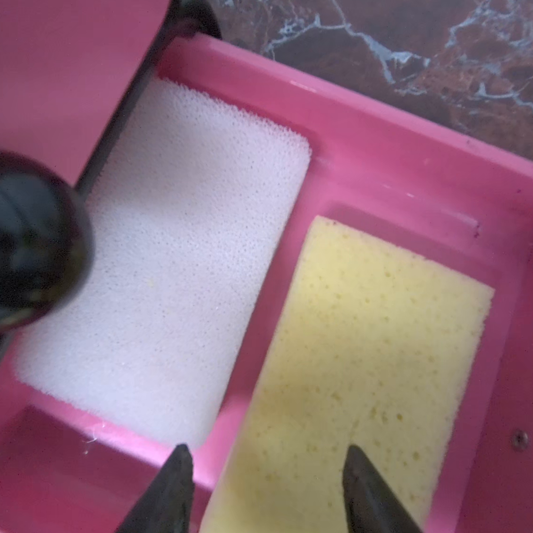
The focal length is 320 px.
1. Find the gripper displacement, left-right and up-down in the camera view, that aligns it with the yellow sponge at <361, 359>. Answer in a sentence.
Aiming the tool tip at the yellow sponge at <361, 359> without moving forward requires 3.5 cm right and 1.1 cm up.
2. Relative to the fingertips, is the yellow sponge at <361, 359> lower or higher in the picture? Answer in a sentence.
The yellow sponge at <361, 359> is higher in the picture.
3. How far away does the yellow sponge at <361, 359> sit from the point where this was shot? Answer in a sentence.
Relative to the camera, the yellow sponge at <361, 359> sits at a depth of 11.7 cm.
